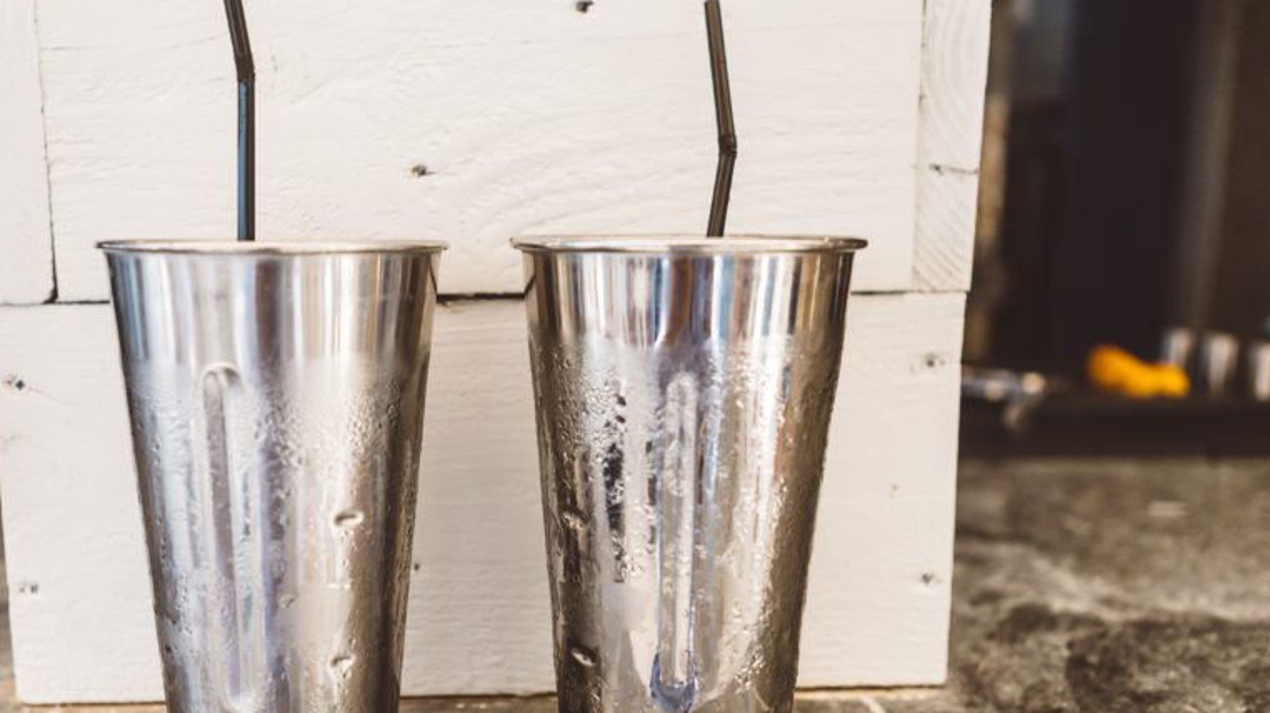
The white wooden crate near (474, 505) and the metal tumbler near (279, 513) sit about 13.8 centimeters from each other.
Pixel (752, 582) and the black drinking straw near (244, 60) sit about 21.0 centimeters from each other.
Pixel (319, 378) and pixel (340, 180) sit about 13.8 centimeters from each other.
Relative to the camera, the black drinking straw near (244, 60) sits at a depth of 43.4 centimeters.
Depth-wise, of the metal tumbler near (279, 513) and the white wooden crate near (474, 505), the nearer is the metal tumbler.
